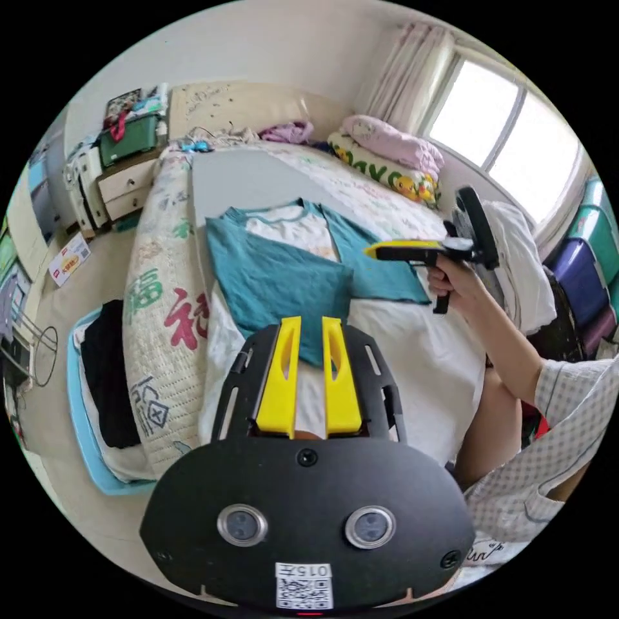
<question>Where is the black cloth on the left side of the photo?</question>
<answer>It is in the light blue tub on the floor beside the bed.</answer>
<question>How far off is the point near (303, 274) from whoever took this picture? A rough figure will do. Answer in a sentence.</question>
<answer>Its depth is about 286 mm.</answer>
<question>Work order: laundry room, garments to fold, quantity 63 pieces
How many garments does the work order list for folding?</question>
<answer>63 pieces</answer>
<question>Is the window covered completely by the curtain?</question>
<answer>No, the window is uncovered.</answer>
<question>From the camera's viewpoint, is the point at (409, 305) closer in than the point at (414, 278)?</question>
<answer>Yes.</answer>
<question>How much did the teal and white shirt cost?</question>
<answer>The photo can't show its price.</answer>
